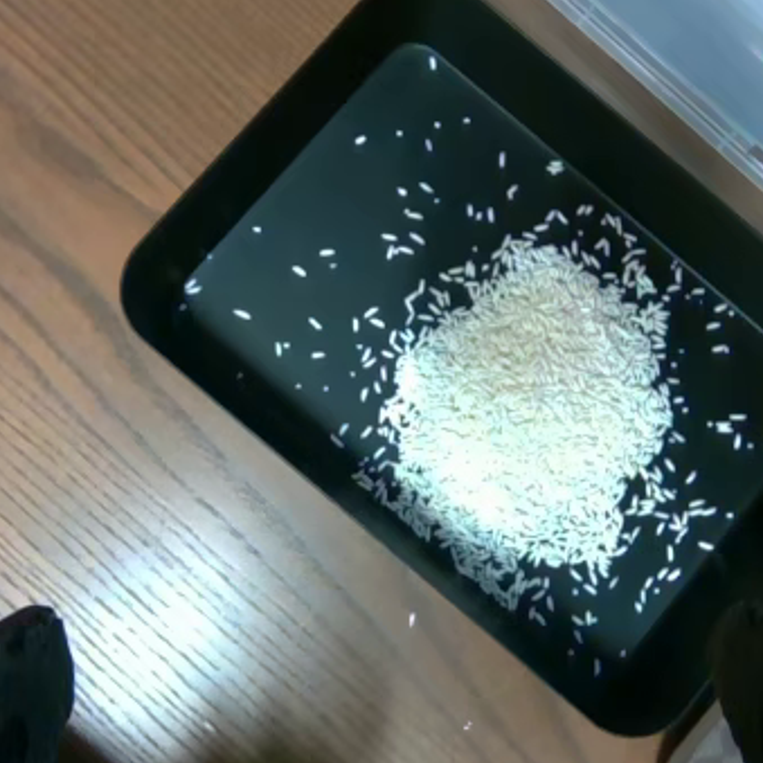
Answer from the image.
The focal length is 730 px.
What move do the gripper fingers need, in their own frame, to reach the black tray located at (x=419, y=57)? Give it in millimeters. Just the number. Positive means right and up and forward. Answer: (+14, +60, +284)
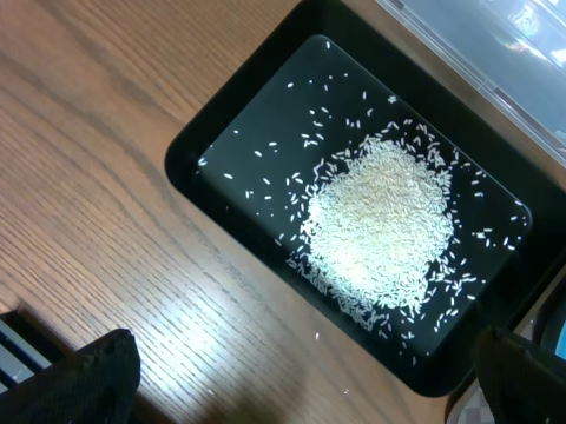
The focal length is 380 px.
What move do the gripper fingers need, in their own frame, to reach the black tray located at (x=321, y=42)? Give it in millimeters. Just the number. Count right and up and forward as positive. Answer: (+14, +59, +281)
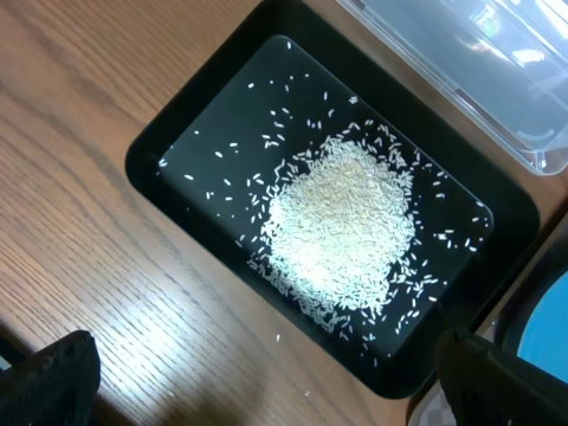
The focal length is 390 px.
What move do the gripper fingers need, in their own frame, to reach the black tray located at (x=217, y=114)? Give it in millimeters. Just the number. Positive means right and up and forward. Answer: (-40, +7, +247)
